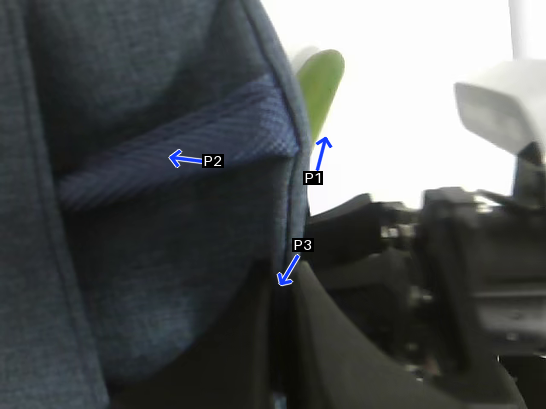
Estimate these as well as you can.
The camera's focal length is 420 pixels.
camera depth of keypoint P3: 11 cm
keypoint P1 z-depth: 42 cm
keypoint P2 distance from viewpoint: 11 cm
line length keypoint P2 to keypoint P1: 32 cm
